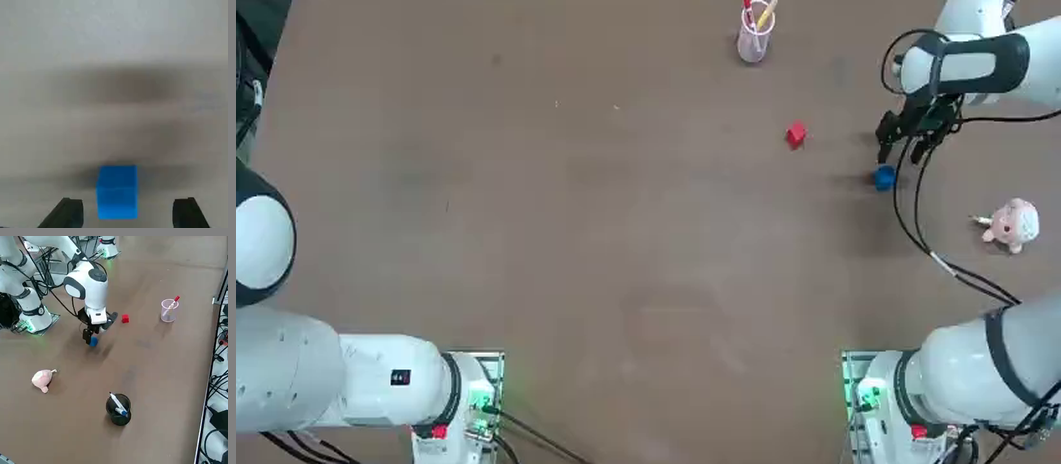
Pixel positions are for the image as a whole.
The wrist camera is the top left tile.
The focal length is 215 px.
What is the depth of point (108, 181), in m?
0.19
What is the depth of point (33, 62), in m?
0.17
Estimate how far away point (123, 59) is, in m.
0.17
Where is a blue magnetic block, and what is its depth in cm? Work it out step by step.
Pixel: (118, 191)
Opposite edges: (117, 165), (117, 218)
Apparent size = 218 − 165 = 53 px
Physical size ≈ 4.8 cm
Distance = focal length × physical size / apparent size = 215 × 4.8 / 53 = 19.5 cm
